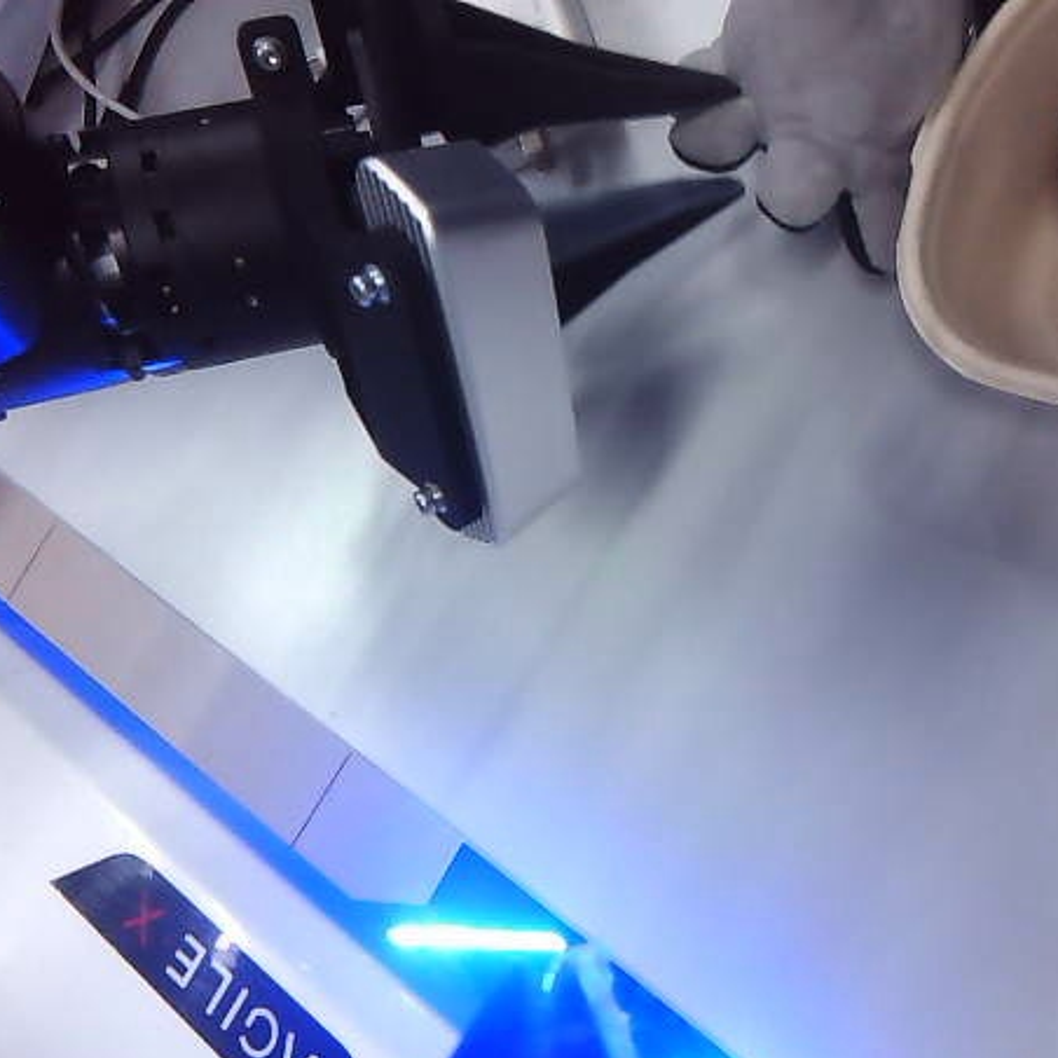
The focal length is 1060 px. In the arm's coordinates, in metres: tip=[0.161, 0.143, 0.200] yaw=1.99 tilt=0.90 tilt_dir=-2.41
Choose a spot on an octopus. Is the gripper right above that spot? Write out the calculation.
Octopus: at (836, 80)
Going straight down, the gripper lands at: (883, 917)
Gap right in the picture ≈ 0.009 m (measured parallel to the ground, though from here the point appears left of the landing spot)
Gap up in the picture ≈ 0.188 m
Picture right, in the arm's axes = (cos(yaw), sin(yaw)) = (cos(1.99), sin(1.99)) = (-0.407, 0.913)
Picture up, in the arm's axes = (-sin(yaw), cos(yaw)) = (-0.913, -0.407)
Move = gap right * picture right + gap up * picture up = 0.009 * (-0.407, 0.913) + 0.188 * (-0.913, -0.407) = (-0.175, -0.068) m
New position = tip + move = (0.161, 0.143) + (-0.175, -0.068) = (-0.014, 0.075) m
Length of the move = sqrt((-0.175)^2 + (-0.068)^2) = 0.188 m
Lined up (within 0.02 m)? 0.188 >= 0.02, so no
